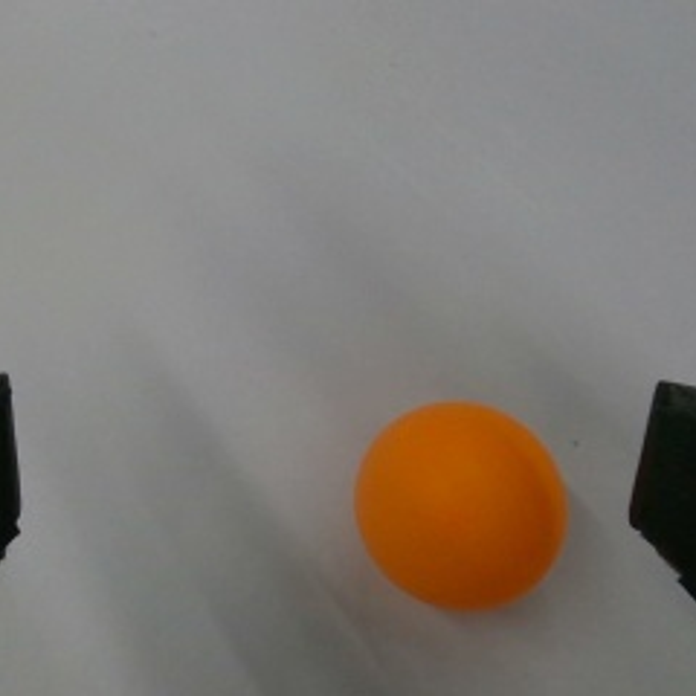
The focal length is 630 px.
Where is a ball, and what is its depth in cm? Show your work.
Location: (462, 506)
Edges: (355, 506), (566, 506)
Size in the image = 566 - 355 = 211 px
Actual size ≈ 4.0 cm
Distance = focal length * actual size / size in the image = 630 * 4.0 / 211 = 11.9 cm
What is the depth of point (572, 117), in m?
0.20
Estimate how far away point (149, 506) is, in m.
0.15
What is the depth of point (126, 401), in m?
0.16
